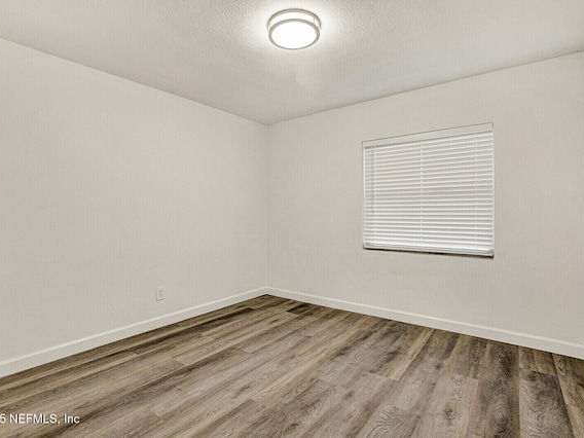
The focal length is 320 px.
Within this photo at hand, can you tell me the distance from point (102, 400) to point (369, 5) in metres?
3.00

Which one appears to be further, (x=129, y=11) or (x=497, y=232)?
(x=497, y=232)

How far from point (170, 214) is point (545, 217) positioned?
356 centimetres

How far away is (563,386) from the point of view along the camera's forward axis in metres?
2.18

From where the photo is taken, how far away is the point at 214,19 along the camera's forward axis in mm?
2155

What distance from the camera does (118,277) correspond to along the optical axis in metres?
3.09

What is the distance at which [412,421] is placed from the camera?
72.9 inches

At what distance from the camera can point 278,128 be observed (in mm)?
4609

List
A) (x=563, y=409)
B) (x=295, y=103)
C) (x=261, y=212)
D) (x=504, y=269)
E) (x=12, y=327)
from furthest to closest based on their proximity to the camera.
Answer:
(x=261, y=212)
(x=295, y=103)
(x=504, y=269)
(x=12, y=327)
(x=563, y=409)

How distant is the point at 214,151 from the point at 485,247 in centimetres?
314

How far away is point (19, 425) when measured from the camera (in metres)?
1.85

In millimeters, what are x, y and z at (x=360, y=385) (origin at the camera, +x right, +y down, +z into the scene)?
(475, 1153, 2247)

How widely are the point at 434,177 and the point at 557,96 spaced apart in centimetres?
116

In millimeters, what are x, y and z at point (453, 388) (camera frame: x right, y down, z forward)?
(1099, 1147, 2184)

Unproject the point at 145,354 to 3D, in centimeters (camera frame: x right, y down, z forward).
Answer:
(-124, 115, 277)

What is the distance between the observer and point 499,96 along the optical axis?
2.92 m

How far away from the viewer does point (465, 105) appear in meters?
3.10

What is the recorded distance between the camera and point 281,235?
15.0ft

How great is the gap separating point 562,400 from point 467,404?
62 cm

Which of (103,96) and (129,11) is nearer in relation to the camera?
(129,11)

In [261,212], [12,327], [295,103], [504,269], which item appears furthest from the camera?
[261,212]

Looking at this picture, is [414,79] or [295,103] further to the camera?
[295,103]

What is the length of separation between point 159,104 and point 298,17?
1.94m
